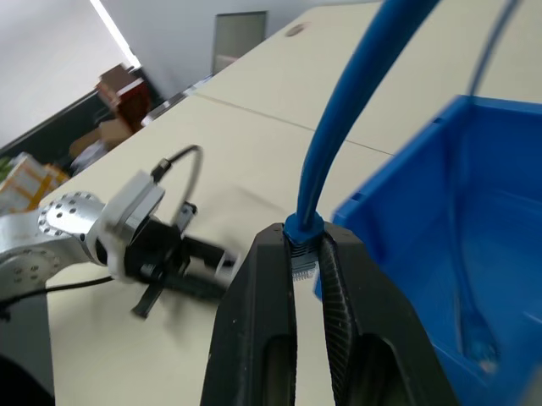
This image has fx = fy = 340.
### The surface at column 214, row 247 and the surface at column 403, row 157: distance? Reply in plain English.
Looks like 177mm.

### What distance separates the surface at column 340, row 388 from the camera? Reply in plain English.
The depth is 65mm.

### Estimate the distance from the camera to the surface at column 517, row 117. Reply in plain English.
Looks like 207mm.

### am i right that the surface at column 158, row 188 is further from camera than the surface at column 100, row 323
Nope.

### Is the camera more than 100mm away from the surface at column 403, row 157?
Yep.

### Where along the depth axis is the surface at column 214, row 247, counting from the camera? Reply in plain English.
The camera is 305mm from the surface at column 214, row 247.

### Estimate the camera's range to the surface at column 447, row 323. Reply in plain English.
Its depth is about 197mm.

